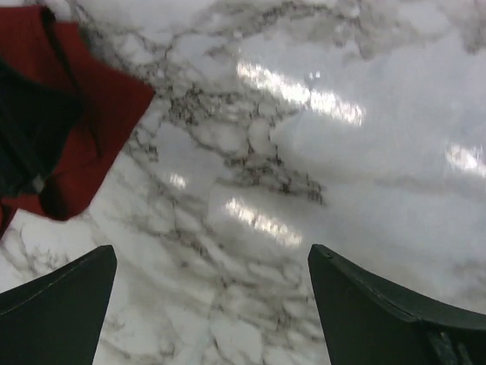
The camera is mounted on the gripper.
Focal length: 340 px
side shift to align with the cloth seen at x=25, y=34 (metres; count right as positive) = -0.135
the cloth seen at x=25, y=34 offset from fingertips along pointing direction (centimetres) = 17.1
